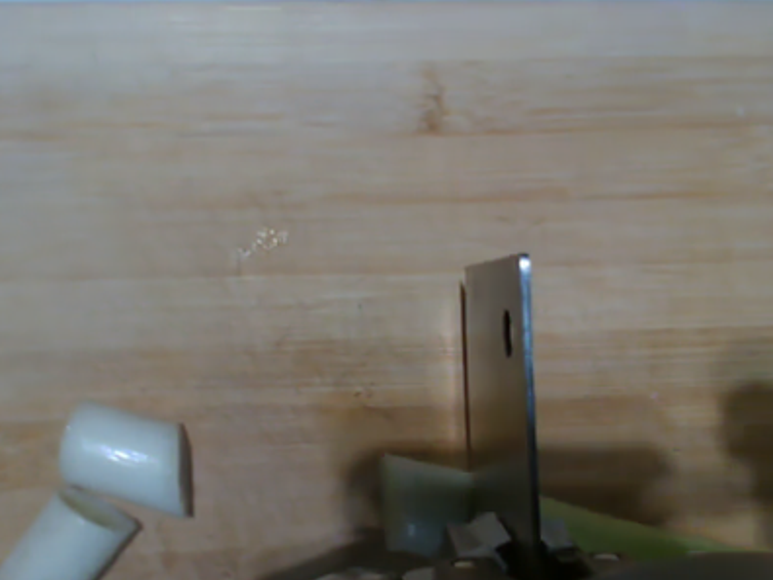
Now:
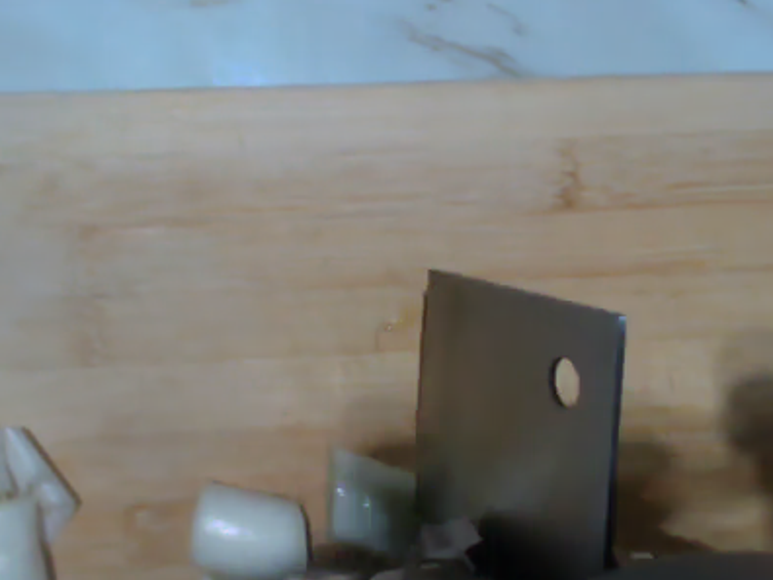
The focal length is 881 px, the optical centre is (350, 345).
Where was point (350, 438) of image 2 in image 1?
[216, 360]
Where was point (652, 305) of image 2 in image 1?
[516, 232]
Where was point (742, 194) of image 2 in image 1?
[606, 121]
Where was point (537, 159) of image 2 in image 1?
[401, 81]
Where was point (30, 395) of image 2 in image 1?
out of view
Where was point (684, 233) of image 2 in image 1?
[548, 159]
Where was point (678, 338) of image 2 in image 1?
[541, 265]
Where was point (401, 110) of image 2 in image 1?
[262, 27]
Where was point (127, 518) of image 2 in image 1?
out of view
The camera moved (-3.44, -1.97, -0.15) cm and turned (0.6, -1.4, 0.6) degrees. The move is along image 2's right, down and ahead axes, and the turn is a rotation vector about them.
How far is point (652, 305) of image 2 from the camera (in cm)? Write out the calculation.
In image 1: (516, 232)
Lens distortion: small
Without the rotation = (516, 232) rotated by (-0.6, 1.4, -0.6) degrees = (537, 239)
Shift in x = 537 - 652 = -115 px
Pixels from centre = 537 - 350 = 187 px
Depth = (focal length · move right - pixels from centre · move ahead) / shift = (881 · (-3.44) - 187 · (-0.15)) / (-115) = (-3030.64 - (-28.05)) / (-115) = -3002.59 / (-115) = 26.1 cm
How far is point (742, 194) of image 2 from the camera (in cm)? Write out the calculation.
In image 1: (606, 121)
Lens distortion: small
Without the rotation = (606, 121) rotated by (-0.6, 1.4, -0.6) degrees = (626, 126)
Shift in x = 626 - 742 = -116 px
Pixels from centre = 626 - 350 = 276 px
Depth = (focal length · move right - pixels from centre · move ahead) / shift = (881 · (-3.44) - 276 · (-0.15)) / (-116) = (-3030.64 - (-41.4)) / (-116) = -2989.24 / (-116) = 25.8 cm
